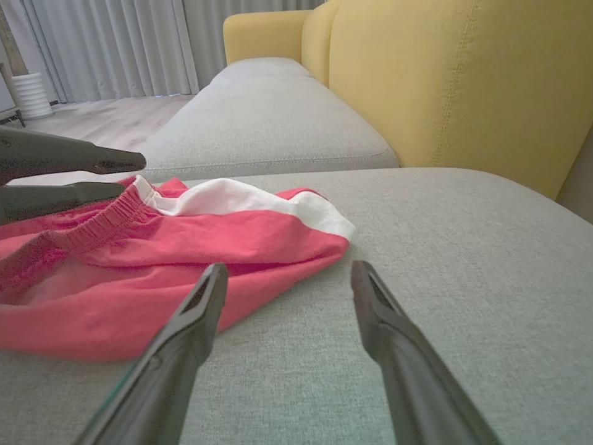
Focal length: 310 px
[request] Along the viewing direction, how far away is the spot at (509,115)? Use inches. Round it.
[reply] 21 inches
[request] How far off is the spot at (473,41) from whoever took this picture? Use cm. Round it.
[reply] 48 centimeters
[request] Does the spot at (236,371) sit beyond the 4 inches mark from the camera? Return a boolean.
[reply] true
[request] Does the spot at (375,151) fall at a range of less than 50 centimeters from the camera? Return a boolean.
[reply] false
